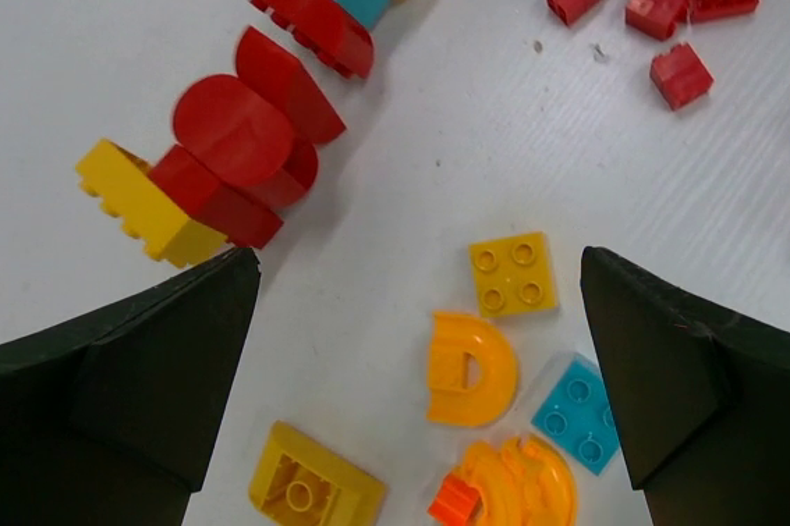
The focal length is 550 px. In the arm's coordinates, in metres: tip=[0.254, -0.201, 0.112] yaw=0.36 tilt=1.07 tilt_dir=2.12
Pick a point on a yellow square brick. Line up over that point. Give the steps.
Yellow square brick: pixel (510, 267)
Where the gripper would land: (488, 266)
Error right in the image ≈ 0.009 m
Error up in the image ≈ 0.000 m
Image right, in the arm's axes = (cos(yaw), sin(yaw)) = (cos(0.36), sin(0.36)) = (0.936, 0.352)
Image up, in the arm's axes = (-sin(yaw), cos(yaw)) = (-0.352, 0.936)
Move = error right × image right + error up × image up = 0.009 × (0.936, 0.352) + 0.000 × (-0.352, 0.936) = (0.008, 0.003) m
New position = tip + move = (0.254, -0.201) + (0.008, 0.003) = (0.262, -0.198) m
Distance to move = √(0.008² + 0.003²) = 0.009 m
Lined up already (within 0.02 m)? 0.009 < 0.02, so yes
